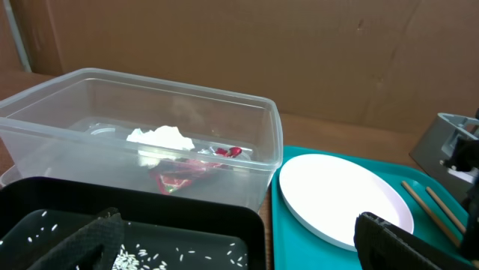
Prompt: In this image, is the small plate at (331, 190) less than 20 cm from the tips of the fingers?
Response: no

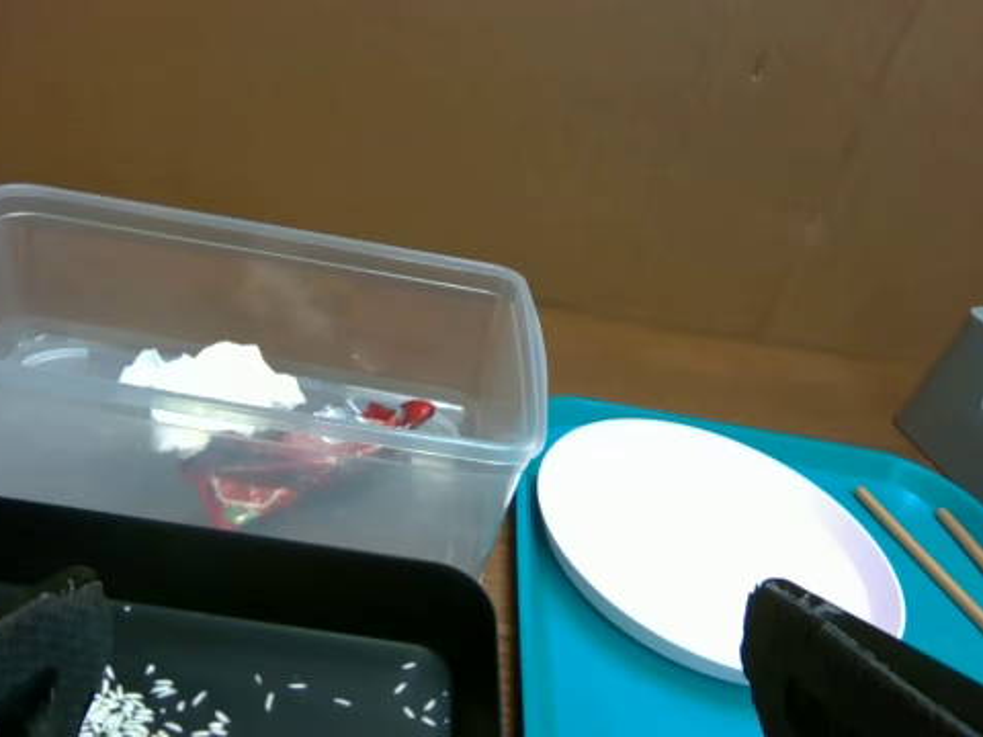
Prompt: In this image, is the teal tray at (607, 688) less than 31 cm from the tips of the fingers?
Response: yes

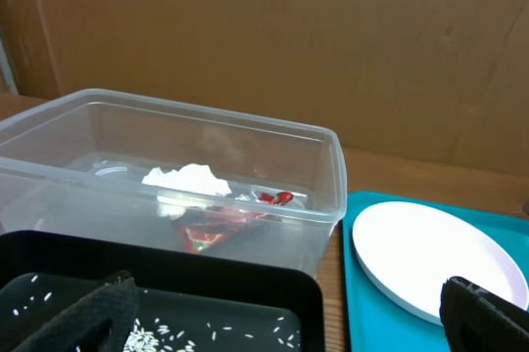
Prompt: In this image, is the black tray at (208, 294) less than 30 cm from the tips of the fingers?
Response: yes

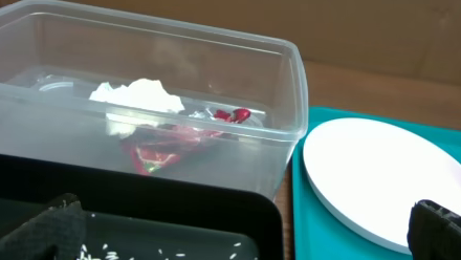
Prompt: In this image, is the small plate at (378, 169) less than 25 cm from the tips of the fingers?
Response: no

